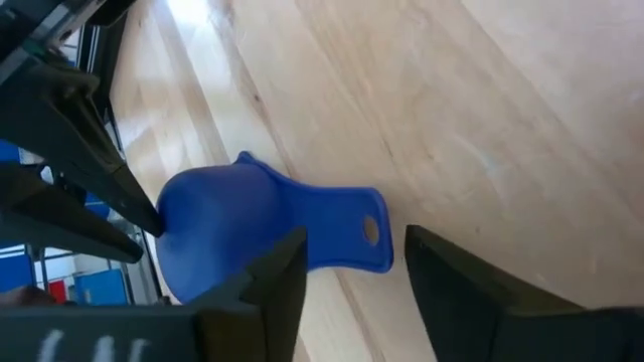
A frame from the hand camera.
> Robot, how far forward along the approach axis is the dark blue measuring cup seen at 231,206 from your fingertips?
~1.5 in.
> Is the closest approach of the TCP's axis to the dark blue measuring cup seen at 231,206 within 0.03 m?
No.
